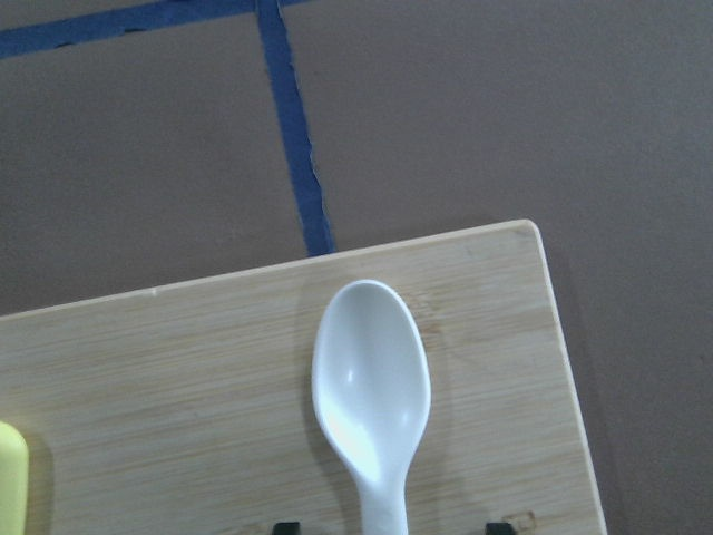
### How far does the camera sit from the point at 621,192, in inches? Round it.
approx. 7 in

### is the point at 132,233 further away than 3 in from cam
yes

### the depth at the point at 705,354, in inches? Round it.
approx. 7 in

